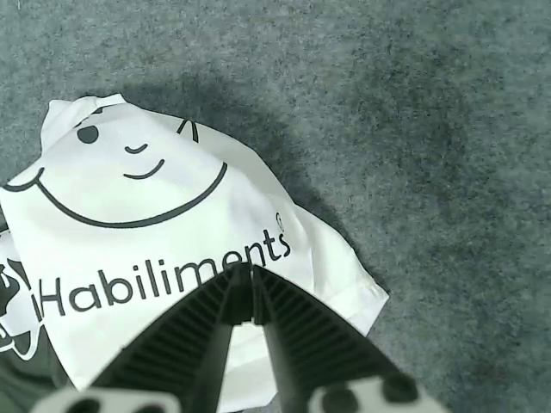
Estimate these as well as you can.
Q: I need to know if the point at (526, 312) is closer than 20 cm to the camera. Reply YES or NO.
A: NO
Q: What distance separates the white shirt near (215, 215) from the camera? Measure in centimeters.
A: 19.4 cm
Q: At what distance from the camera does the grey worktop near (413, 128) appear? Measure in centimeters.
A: 26.5 cm
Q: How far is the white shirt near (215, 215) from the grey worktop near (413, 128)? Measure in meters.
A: 0.154 m
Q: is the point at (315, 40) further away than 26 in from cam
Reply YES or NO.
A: NO
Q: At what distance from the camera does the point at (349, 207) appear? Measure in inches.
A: 10.6 in
